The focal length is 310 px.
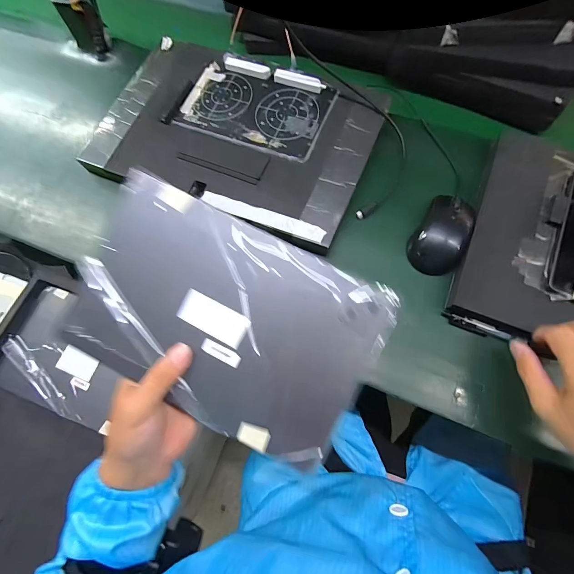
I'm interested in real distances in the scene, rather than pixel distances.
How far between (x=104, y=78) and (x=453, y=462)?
858mm

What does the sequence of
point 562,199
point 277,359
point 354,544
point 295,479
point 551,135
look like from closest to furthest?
point 277,359
point 354,544
point 562,199
point 295,479
point 551,135

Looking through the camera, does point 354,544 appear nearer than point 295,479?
Yes

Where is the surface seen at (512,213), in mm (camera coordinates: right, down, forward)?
(277, -91, 376)

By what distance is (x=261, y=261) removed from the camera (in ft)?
0.864

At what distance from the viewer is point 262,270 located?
263mm

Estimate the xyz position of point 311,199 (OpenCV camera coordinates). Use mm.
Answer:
(31, -113, 396)

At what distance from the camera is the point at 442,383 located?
356 mm

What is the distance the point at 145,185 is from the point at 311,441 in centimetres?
26.2

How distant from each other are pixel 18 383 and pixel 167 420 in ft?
1.147

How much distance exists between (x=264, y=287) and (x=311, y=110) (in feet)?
0.998

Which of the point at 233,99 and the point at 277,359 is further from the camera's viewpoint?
the point at 233,99

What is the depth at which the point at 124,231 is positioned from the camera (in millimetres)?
277

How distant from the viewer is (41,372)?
46.2cm

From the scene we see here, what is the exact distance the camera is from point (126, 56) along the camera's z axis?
0.543 m

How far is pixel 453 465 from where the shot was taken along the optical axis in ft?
1.610

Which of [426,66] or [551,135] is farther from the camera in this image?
[551,135]

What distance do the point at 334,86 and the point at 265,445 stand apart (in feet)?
1.526

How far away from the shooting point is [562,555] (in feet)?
2.156

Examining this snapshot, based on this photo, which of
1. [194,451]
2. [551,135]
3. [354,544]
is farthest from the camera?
[194,451]

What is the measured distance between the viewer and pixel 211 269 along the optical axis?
269 mm

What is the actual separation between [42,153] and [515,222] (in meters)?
0.661

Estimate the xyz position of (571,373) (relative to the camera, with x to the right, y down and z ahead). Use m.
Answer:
(0.240, 0.073, 0.259)
